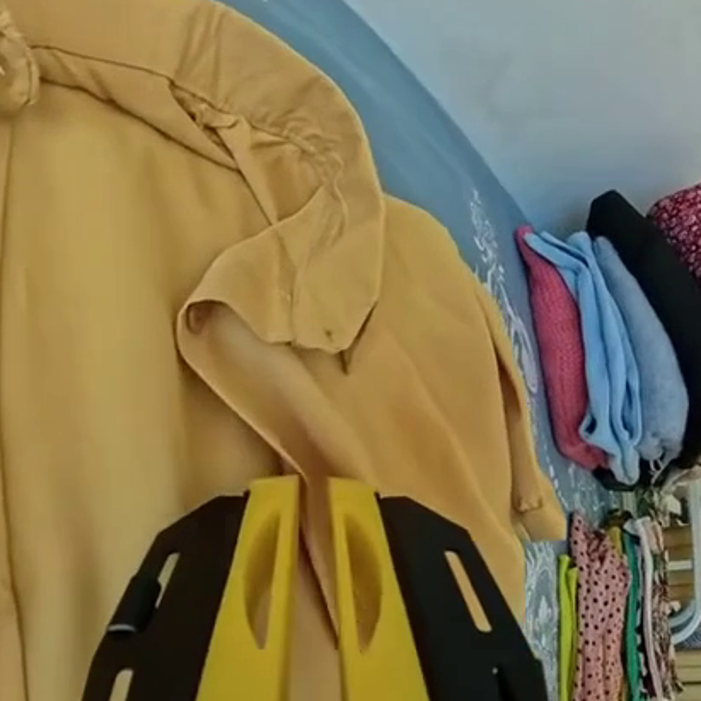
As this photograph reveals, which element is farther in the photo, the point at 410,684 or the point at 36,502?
the point at 36,502

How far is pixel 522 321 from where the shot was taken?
67.1 cm

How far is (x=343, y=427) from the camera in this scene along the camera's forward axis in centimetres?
22.1

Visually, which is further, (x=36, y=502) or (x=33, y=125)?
(x=33, y=125)

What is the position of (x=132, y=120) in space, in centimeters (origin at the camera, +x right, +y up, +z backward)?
(-9.1, 10.8, -19.5)

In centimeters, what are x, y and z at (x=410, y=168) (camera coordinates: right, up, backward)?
(5.9, 18.3, -47.4)

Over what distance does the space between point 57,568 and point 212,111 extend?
21.5 cm

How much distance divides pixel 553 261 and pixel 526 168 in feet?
0.627

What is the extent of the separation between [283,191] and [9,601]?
0.230 m

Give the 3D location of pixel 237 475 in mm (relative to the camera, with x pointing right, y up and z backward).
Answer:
(-47, -50, -191)

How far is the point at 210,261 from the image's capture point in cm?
21.6

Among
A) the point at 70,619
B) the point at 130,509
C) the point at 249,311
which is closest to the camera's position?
the point at 70,619

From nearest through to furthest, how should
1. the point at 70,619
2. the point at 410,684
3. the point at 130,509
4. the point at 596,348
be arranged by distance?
the point at 410,684
the point at 70,619
the point at 130,509
the point at 596,348

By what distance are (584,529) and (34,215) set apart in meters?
0.746

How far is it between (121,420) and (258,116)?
17.7cm

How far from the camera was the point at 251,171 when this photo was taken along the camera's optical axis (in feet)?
0.803

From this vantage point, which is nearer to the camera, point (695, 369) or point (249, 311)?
point (249, 311)

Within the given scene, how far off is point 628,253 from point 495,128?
0.897ft

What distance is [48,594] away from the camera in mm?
115

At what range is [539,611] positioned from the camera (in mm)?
462

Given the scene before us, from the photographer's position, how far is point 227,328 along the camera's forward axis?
0.195 meters

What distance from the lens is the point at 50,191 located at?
0.163 meters

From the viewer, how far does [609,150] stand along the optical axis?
731 millimetres
